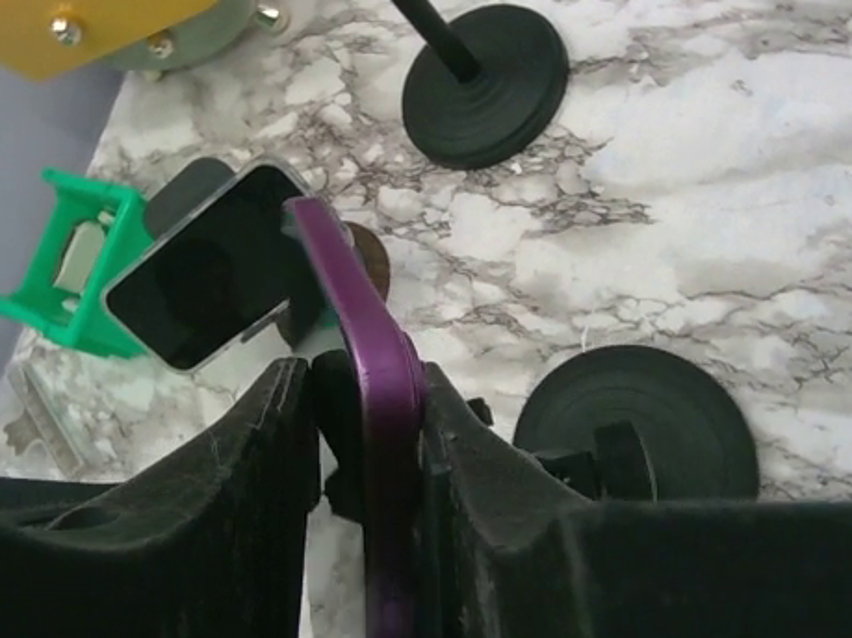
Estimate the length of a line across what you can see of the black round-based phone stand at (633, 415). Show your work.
Actual span ≈ 10.5 cm
Edges: (543, 381), (758, 463)
Span in pixels = √((758 − 543)² + (463 − 381)²) = 230 px
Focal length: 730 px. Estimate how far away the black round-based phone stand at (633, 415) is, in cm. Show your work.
Depth = focal length × actual span ÷ span in pixels = 730 × 10.5 ÷ 230 = 33.3 cm
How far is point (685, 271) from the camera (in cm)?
36.6
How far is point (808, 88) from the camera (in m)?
0.36
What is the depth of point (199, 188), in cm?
39.8
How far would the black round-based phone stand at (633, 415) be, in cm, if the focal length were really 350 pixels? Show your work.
Depth = focal length × actual span ÷ span in pixels = 350 × 10.5 ÷ 230 = 16.0 cm
